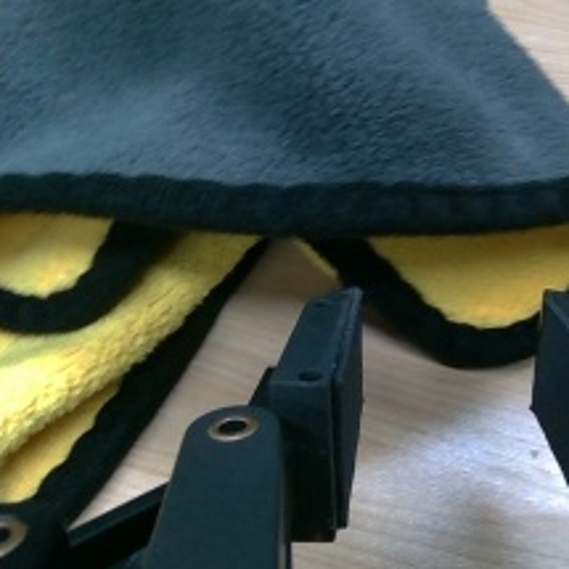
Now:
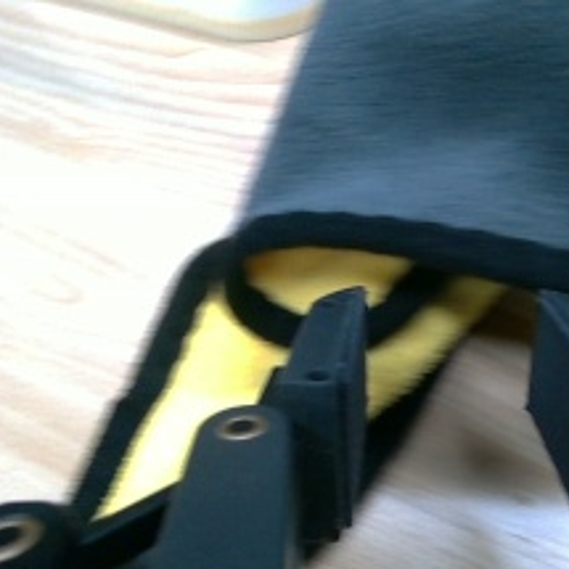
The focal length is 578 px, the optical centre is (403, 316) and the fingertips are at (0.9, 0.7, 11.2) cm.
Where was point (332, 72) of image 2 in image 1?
[12, 30]
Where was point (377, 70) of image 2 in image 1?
[55, 22]
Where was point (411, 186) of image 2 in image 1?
[96, 140]
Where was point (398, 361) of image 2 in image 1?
[127, 328]
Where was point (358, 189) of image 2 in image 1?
[44, 151]
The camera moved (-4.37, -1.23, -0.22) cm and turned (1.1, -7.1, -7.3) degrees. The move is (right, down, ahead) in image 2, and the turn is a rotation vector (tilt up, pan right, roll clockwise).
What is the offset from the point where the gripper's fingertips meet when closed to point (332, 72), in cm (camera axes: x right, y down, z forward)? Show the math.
Same point in image 1: (12, 30)
Lens distortion: small
Corrected for the turn = (12, 30) rotated by (-1.1, 7.1, 7.3) degrees = (146, 23)
Shift in x = 146 - 332 = -186 px
Pixels from centre = 146 - 403 = -257 px
Depth = (focal length * move right - pixels from centre * move ahead) / shift = (578 * (-4.37) - (-257) * (-0.22)) / (-186) = (-2525.86 - 56.54) / (-186) = -2582.4 / (-186) = 13.9 cm
Right of the camera = (x - centre x) * depth / focal length = (332 - 403) * 13.9 / 578 = -1.7 cm
Down from the camera = (y - centre y) * depth / focal length = (72 - 316) * 13.9 / 578 = -5.9 cm
From the fingertips = (right, down, depth) - fingertips = (-1.7, -5.9, 13.9) - (0.9, 0.7, 11.2) = (-2.6, -6.6, 2.7) cm
Is that point where the fingertips would close? no
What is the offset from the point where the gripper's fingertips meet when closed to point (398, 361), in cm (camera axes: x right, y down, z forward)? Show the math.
Same point in image 1: (127, 328)
Lens distortion: small
Corrected for the turn = (127, 328) rotated by (-1.1, 7.1, 7.3) degrees = (210, 309)
Shift in x = 210 - 398 = -188 px
Pixels from centre = 210 - 403 = -193 px
Depth = (focal length * move right - pixels from centre * move ahead) / shift = (578 * (-4.37) - (-193) * (-0.22)) / (-188) = (-2525.86 - 42.46) / (-188) = -2568.32 / (-188) = 13.7 cm
Right of the camera = (x - centre x) * depth / focal length = (398 - 403) * 13.7 / 578 = -0.1 cm
Down from the camera = (y - centre y) * depth / focal length = (361 - 316) * 13.7 / 578 = 1.1 cm
From the fingertips = (right, down, depth) - fingertips = (-0.1, 1.1, 13.7) - (0.9, 0.7, 11.2) = (-1.0, 0.4, 2.5) cm
Is that point where the fingertips would close? no
